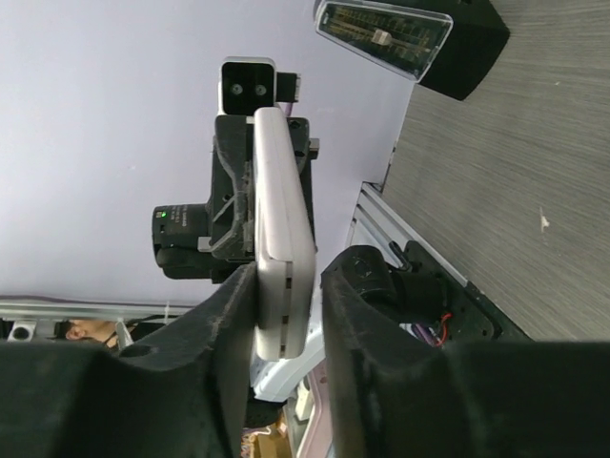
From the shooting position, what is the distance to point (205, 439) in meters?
0.065

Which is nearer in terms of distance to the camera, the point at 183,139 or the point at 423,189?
the point at 423,189

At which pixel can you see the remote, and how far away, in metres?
[281, 229], 0.136 metres

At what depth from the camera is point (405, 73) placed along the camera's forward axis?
485 millimetres

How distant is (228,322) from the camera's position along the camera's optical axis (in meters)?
0.092

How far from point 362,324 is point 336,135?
25.95 inches

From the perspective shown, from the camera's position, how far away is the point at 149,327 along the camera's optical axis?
771 mm

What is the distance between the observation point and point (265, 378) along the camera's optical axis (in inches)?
21.37

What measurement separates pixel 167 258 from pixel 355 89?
0.474 m

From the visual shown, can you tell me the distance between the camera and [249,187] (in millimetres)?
214

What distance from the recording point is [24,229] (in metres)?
0.672

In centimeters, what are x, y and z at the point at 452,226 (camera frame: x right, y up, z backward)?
(18.1, 0.3, -50.9)

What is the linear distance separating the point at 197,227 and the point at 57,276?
0.518 metres

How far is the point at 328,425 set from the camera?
75.8 centimetres

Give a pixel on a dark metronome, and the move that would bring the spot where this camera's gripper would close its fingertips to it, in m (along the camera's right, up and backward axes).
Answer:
(410, 33), offset (0.120, 0.228, -0.297)

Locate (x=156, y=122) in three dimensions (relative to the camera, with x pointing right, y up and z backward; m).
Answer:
(-0.234, 0.168, -0.645)

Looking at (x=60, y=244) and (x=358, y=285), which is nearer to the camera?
(x=358, y=285)

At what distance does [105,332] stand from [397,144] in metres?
0.629

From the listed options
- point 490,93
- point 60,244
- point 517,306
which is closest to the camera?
point 517,306
